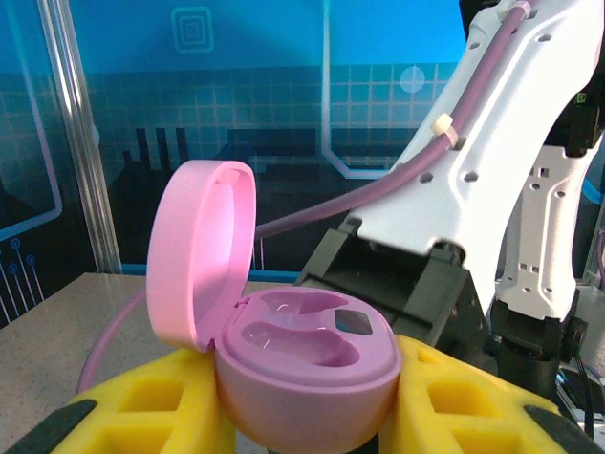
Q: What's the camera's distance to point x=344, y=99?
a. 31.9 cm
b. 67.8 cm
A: b
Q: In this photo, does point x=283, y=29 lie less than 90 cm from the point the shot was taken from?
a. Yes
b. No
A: a
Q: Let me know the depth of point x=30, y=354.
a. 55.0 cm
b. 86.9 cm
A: a
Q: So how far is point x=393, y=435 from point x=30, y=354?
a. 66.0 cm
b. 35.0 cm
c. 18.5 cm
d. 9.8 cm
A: a
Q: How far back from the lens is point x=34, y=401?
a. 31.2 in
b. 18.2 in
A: b
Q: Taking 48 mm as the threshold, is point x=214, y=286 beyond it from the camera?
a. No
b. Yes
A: b
